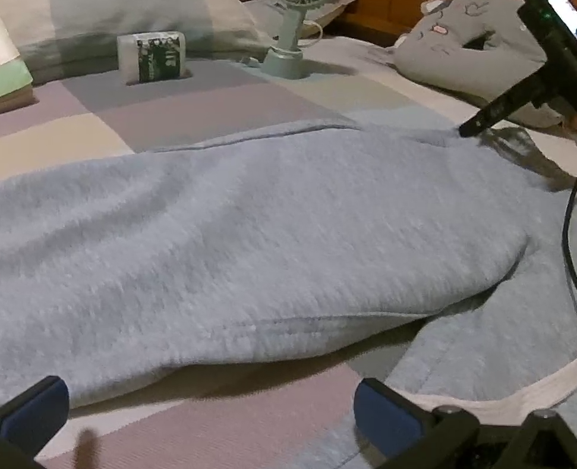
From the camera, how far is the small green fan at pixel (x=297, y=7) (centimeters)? Approximately 59.1 centimeters
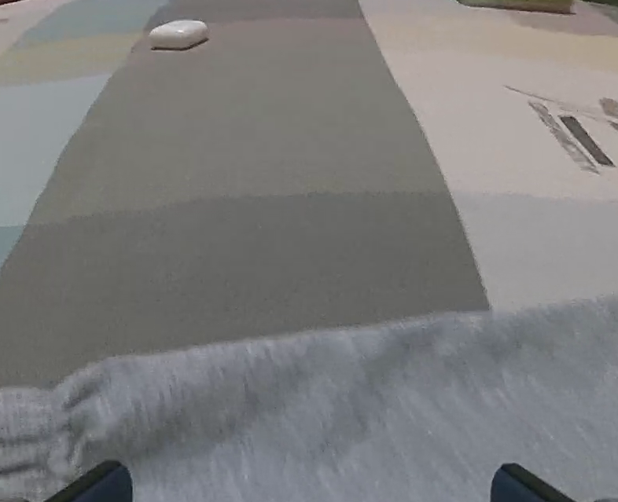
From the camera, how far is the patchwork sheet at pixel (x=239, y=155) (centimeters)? Approximately 35.7 centimeters
